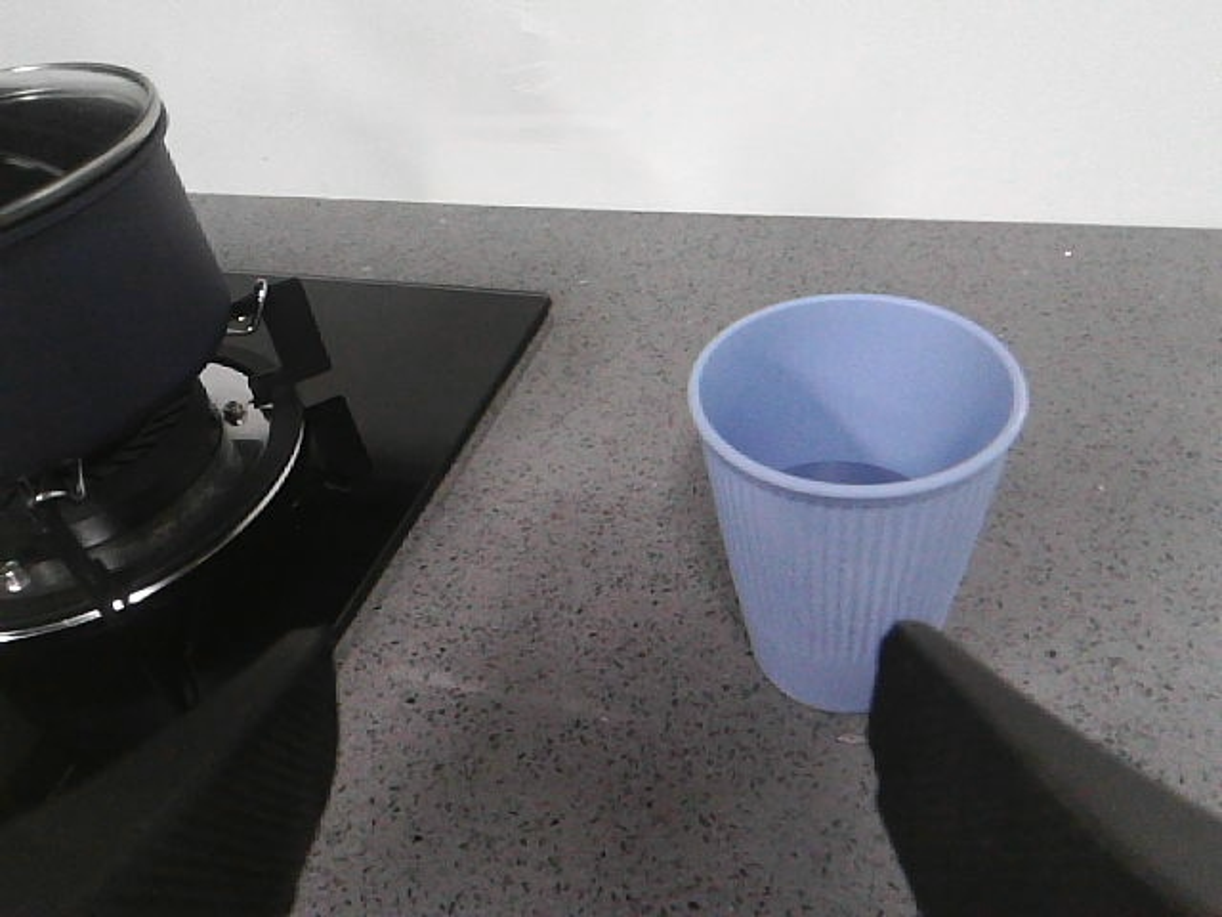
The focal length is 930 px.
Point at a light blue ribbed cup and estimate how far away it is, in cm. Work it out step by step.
Pixel: (860, 415)
Opposite edges: (756, 657), (896, 297)
Size in pixels = sqrt((896 - 756)^2 + (657 - 297)^2) = 386 px
Real size: about 11.6 cm
Distance = focal length * real size / size in pixels = 930 * 11.6 / 386 = 27.9 cm
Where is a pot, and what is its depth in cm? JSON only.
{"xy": [111, 285], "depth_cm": 31.2}
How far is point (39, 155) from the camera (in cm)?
36.1
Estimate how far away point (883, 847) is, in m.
0.257
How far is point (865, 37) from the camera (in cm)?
45.5
